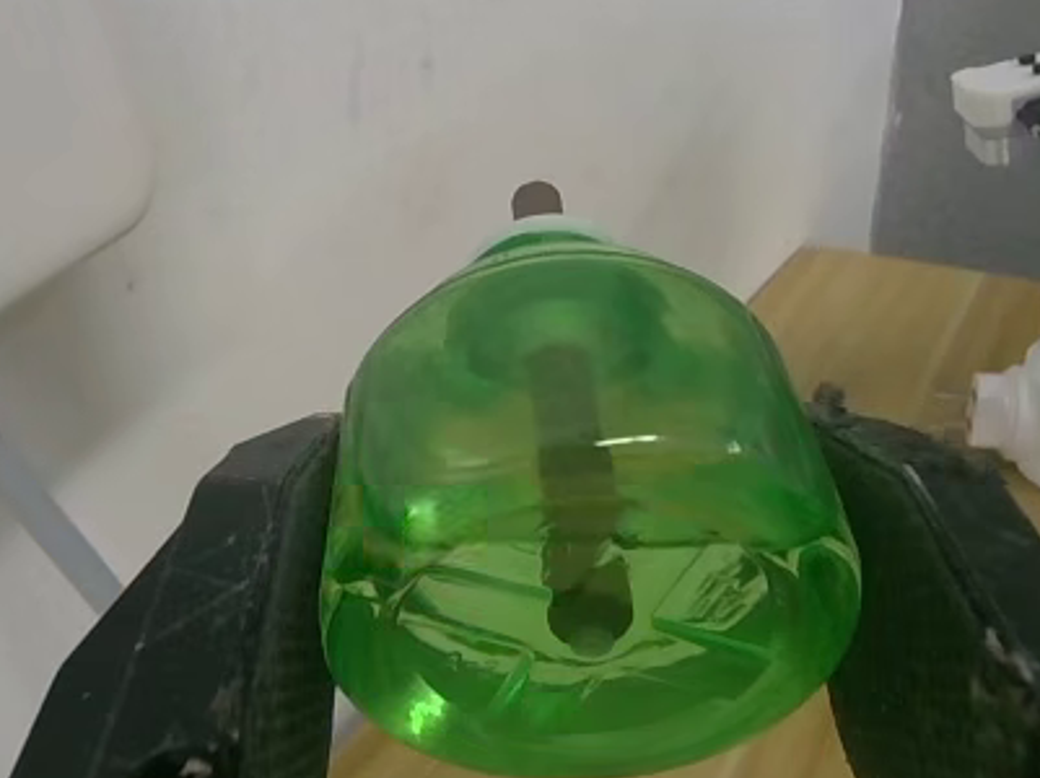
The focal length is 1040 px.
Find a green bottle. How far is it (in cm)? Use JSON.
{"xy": [595, 579], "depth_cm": 7.4}
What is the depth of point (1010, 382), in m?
0.363
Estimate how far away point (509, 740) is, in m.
0.078
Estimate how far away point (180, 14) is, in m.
0.209
